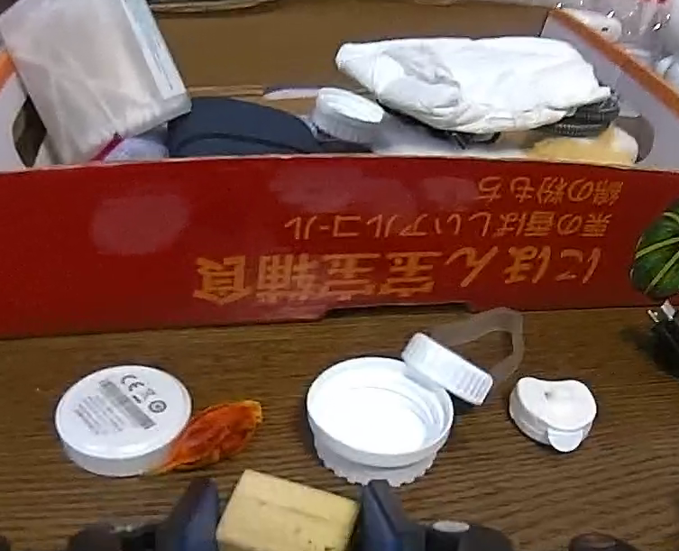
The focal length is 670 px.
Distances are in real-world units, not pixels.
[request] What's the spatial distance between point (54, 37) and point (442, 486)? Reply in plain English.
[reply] Just about 0.237 m.
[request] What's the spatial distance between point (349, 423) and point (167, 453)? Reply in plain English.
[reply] Just about 0.051 m.
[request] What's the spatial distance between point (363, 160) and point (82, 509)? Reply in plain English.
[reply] Just about 0.131 m.
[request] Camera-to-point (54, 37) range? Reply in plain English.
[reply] Depth: 0.260 m.
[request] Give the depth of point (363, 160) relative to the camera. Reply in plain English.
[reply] Around 0.204 m.
